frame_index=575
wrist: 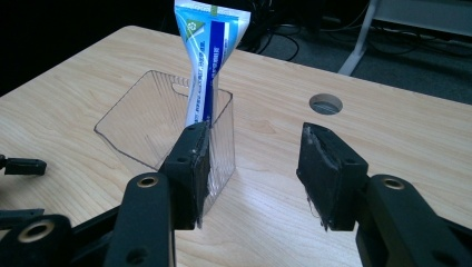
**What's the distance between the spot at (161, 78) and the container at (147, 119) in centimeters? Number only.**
5.3

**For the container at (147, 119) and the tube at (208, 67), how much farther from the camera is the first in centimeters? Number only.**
9.9

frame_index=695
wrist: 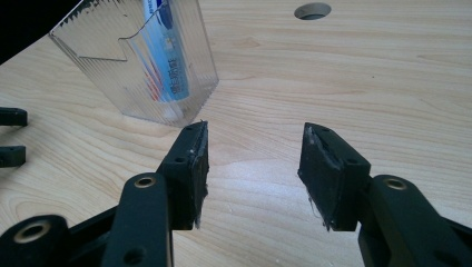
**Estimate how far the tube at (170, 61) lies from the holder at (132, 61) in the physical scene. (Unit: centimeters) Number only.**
3.1

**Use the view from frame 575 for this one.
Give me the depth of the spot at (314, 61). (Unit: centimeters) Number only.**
159.4

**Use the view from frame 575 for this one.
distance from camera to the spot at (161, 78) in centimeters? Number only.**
26.4

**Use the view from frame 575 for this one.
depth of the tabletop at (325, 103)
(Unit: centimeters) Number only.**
39.6

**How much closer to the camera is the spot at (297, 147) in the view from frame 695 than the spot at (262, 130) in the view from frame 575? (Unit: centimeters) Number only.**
14.4

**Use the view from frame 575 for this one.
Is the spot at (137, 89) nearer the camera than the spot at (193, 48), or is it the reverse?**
spot at (193, 48)

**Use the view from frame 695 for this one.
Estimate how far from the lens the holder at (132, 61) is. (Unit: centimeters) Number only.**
18.6

